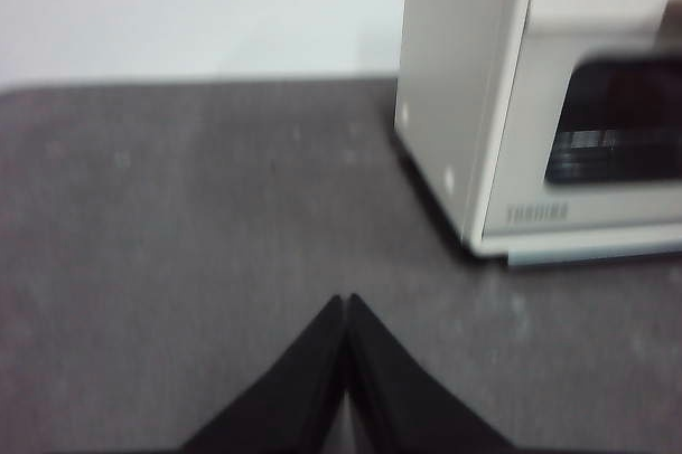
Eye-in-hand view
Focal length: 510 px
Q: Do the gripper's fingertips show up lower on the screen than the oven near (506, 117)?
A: Yes.
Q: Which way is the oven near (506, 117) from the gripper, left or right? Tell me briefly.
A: Right for the oven.
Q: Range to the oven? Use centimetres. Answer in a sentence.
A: Its depth is about 28.3 centimeters.
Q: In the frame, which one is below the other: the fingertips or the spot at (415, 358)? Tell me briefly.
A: The spot at (415, 358) appears below the fingertips in the frame.
